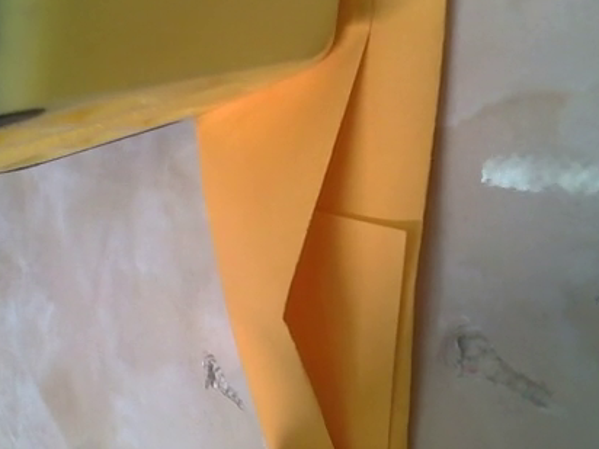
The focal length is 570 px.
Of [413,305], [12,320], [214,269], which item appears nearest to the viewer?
[413,305]

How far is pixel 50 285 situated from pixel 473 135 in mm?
128

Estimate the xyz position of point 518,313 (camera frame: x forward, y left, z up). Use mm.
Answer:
(65, -25, -10)

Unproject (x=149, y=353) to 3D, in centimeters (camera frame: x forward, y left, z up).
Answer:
(12.1, 3.3, -2.8)

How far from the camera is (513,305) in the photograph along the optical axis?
65 millimetres

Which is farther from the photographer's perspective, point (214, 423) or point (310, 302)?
point (214, 423)

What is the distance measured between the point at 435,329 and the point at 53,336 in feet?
0.41

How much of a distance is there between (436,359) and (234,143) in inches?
1.77

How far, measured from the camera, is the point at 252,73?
0.212 feet

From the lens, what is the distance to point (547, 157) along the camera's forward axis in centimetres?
6.2

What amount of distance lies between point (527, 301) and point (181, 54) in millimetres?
45

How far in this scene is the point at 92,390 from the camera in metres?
0.14

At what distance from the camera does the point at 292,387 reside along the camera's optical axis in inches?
3.36

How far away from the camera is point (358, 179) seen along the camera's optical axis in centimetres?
7.8

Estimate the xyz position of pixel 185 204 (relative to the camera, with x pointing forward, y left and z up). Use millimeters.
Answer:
(108, 22, 4)

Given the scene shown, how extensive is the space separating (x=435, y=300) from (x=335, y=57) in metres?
0.03

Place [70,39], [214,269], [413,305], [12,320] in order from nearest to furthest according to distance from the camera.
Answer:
[70,39]
[413,305]
[214,269]
[12,320]

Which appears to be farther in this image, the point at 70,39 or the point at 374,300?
the point at 374,300

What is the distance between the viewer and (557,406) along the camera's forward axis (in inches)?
2.44

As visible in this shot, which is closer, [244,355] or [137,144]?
[244,355]

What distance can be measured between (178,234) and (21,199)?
0.08m

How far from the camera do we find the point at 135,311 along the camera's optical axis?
124 millimetres

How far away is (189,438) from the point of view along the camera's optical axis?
4.44 inches
